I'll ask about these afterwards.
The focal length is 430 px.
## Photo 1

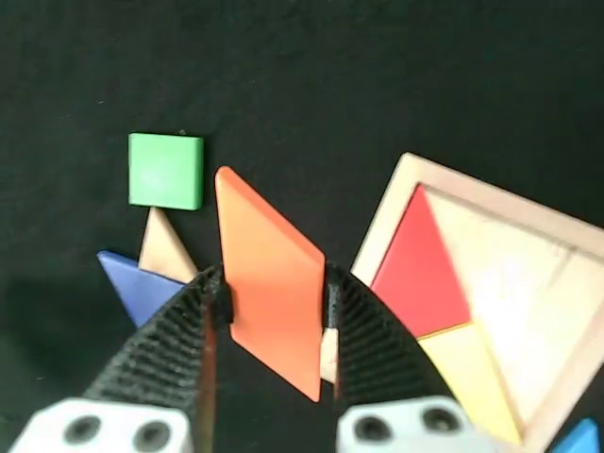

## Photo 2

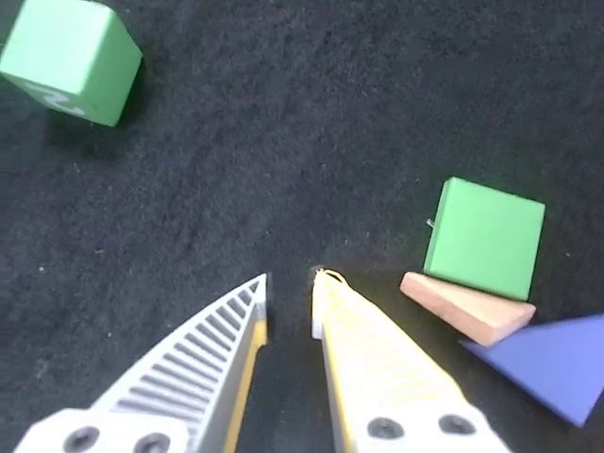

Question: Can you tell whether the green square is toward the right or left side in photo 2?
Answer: right

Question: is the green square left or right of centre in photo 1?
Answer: left

